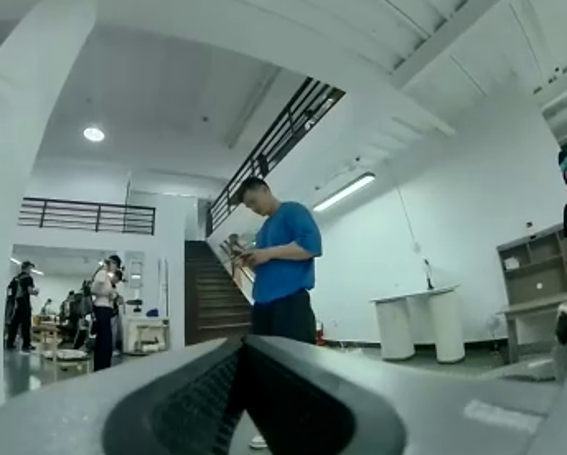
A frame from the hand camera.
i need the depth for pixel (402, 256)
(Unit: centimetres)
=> 323.1 centimetres
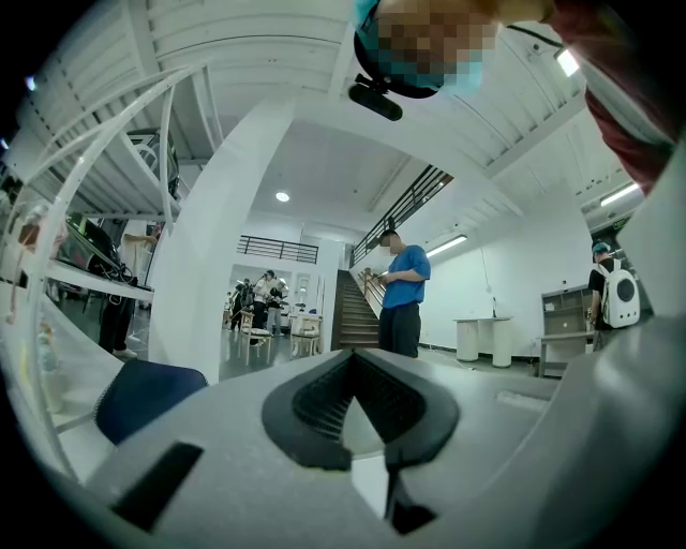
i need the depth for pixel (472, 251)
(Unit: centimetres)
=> 284.6 centimetres
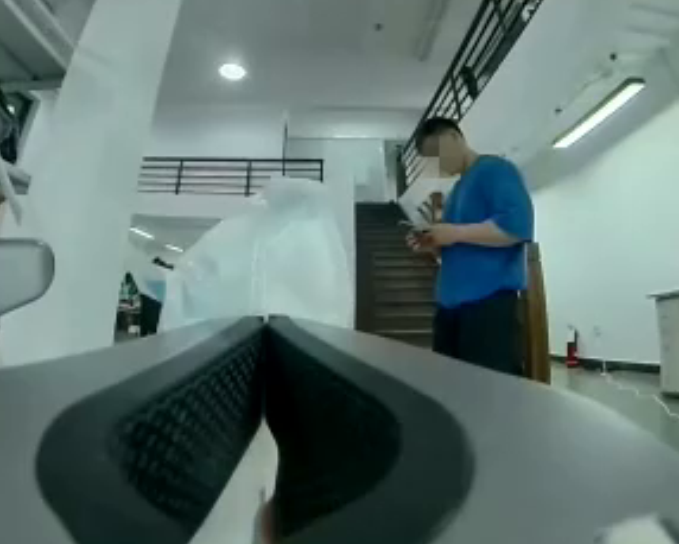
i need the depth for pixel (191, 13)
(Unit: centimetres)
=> 430.5 centimetres
